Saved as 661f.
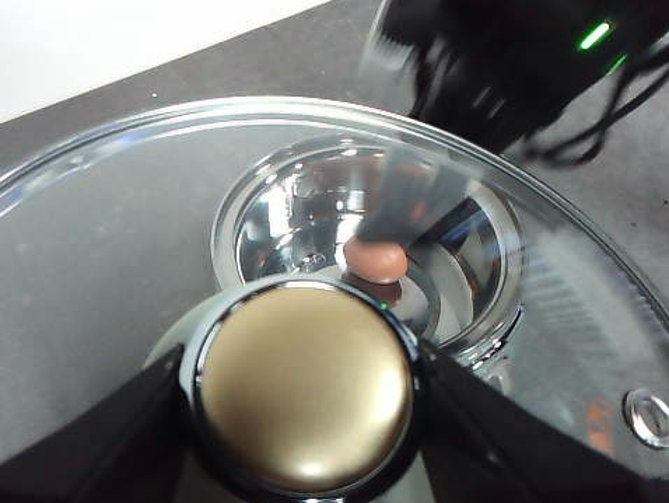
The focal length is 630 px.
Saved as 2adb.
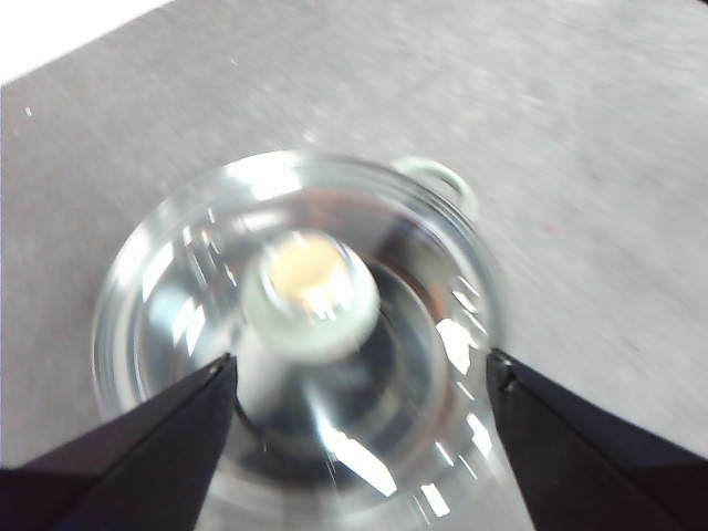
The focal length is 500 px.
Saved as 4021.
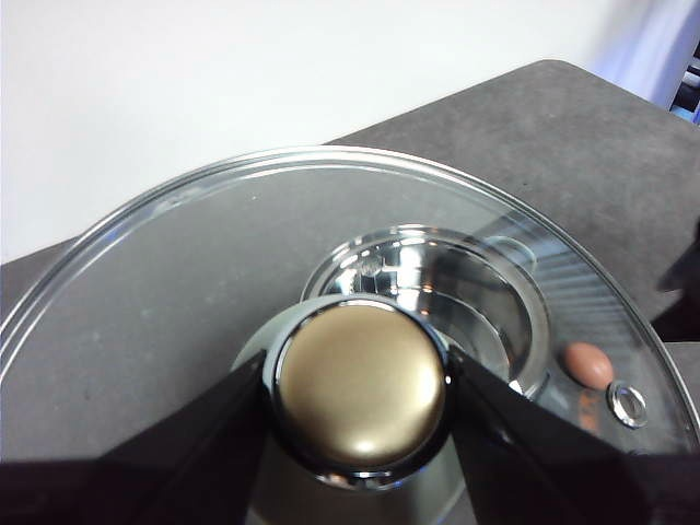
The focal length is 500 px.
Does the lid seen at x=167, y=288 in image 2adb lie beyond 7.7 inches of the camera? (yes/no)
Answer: yes
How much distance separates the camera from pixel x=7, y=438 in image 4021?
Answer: 19.7 inches
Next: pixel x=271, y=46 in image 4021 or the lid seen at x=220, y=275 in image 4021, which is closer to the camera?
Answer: the lid seen at x=220, y=275 in image 4021
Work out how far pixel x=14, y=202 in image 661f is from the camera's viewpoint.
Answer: 7.7 inches
